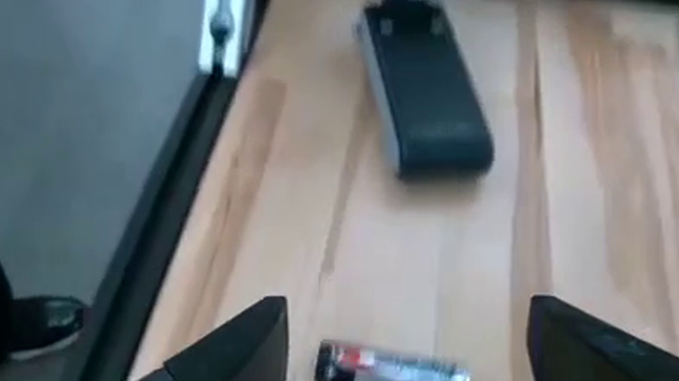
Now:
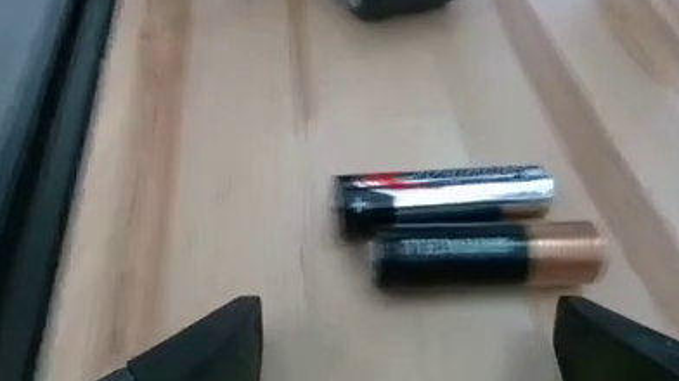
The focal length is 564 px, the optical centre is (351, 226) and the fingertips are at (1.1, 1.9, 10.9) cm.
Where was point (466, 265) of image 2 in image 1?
out of view
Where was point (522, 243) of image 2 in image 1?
out of view
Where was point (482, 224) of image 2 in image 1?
out of view
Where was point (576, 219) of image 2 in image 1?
out of view
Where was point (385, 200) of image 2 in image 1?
[347, 373]
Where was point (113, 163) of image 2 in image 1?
[183, 286]
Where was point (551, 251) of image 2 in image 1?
out of view
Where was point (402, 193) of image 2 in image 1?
[360, 371]
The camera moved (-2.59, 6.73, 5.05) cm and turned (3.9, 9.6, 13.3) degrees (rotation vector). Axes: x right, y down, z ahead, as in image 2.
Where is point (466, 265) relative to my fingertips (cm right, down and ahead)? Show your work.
In image 1: out of view, so can't triangulate
Estimated depth ≈ 11.8 cm
Right of the camera = (x − centre x) × depth / focal length = (466 − 351) × 11.8 / 564 = 2.4 cm
Down from the camera = (y − centre y) × depth / focal length = (265 − 226) × 11.8 / 564 = 0.8 cm
From the fingertips = (right, down, depth) − fingertips = (2.4, 0.8, 11.8) − (1.1, 1.9, 10.9) = (1.3, -1.1, 0.9) cm
Between the fingers? maybe
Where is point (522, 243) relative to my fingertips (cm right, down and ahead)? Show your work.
In image 1: out of view, so can't triangulate
Estimated depth ≈ 11.9 cm
Right of the camera = (x − centre x) × depth / focal length = (522 − 351) × 11.9 / 564 = 3.6 cm
Down from the camera = (y − centre y) × depth / focal length = (243 − 226) × 11.9 / 564 = 0.4 cm
From the fingertips = (right, down, depth) − fingertips = (3.6, 0.4, 11.9) − (1.1, 1.9, 10.9) = (2.5, -1.5, 1.0) cm
Between the fingers? maybe
